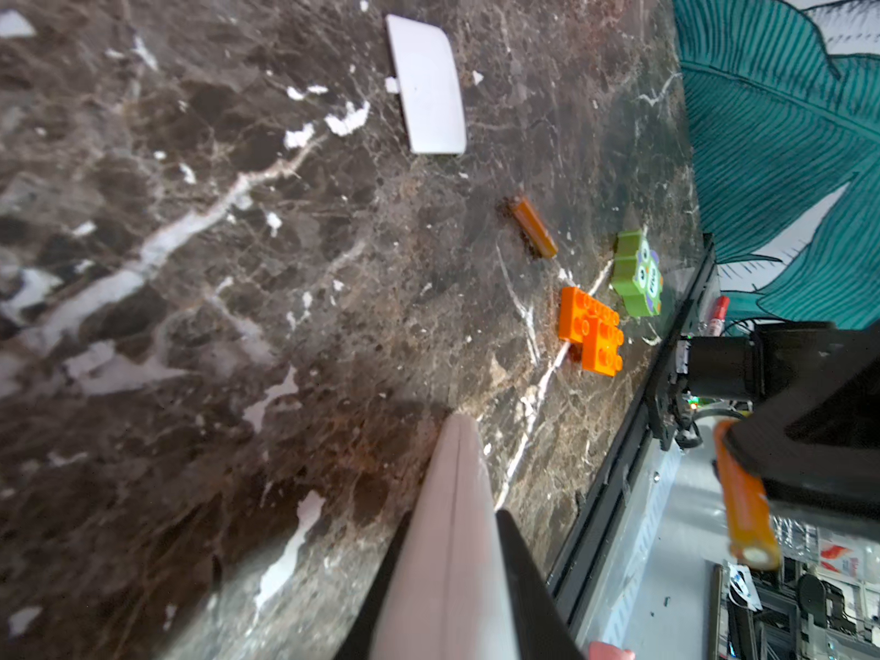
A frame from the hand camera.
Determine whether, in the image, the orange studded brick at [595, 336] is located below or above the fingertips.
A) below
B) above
B

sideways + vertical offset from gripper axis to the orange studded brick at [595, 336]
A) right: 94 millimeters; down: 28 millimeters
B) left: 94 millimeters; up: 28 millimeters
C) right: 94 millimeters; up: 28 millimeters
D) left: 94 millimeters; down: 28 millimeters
A

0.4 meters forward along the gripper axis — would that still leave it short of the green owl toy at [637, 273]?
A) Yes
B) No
B

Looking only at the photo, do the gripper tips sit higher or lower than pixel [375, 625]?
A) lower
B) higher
B

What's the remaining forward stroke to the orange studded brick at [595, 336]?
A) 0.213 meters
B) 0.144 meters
B

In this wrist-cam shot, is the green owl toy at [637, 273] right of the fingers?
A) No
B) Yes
B

